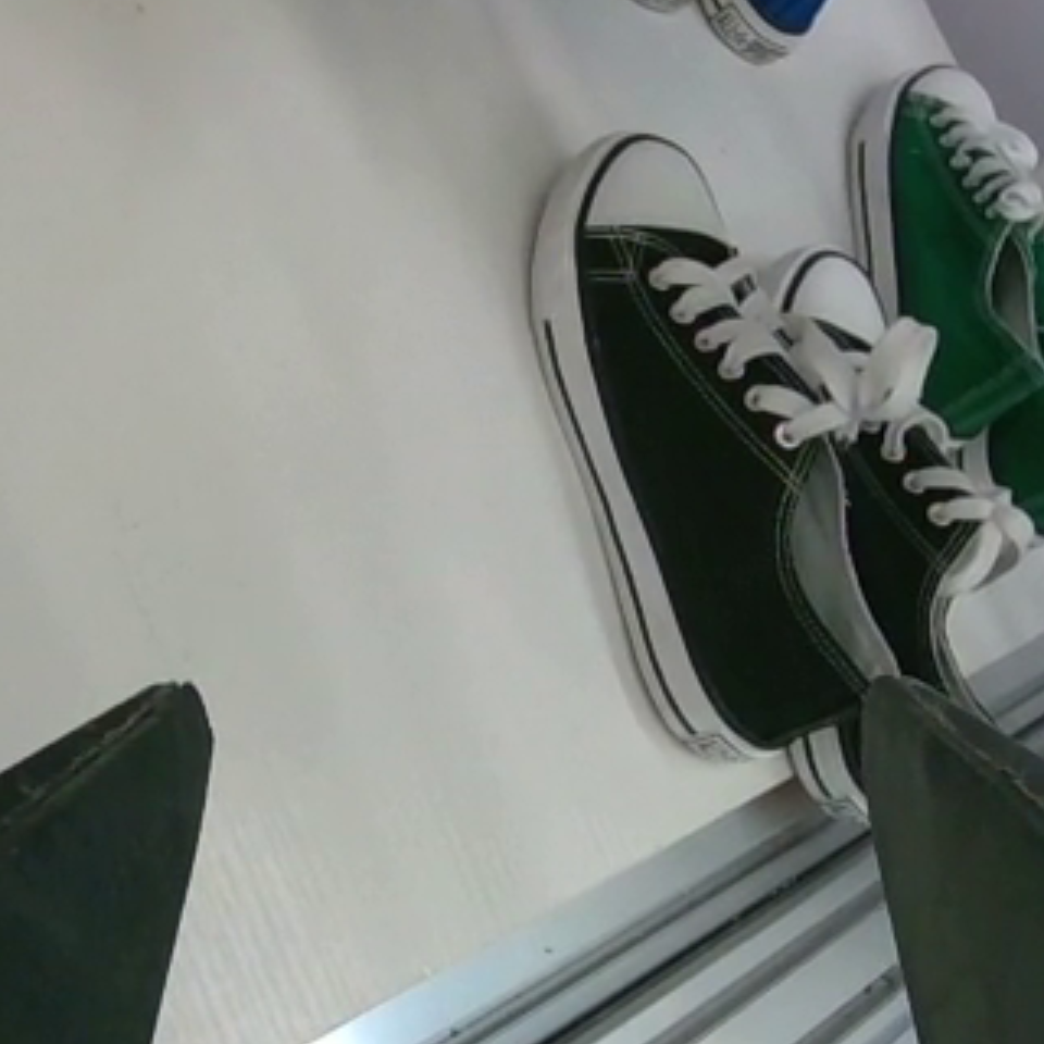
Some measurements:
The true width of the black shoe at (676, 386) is 8.7 centimetres.
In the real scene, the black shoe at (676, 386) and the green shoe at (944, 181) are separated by 26.7 centimetres, point to point.
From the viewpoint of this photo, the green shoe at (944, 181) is 63.9 centimetres away.
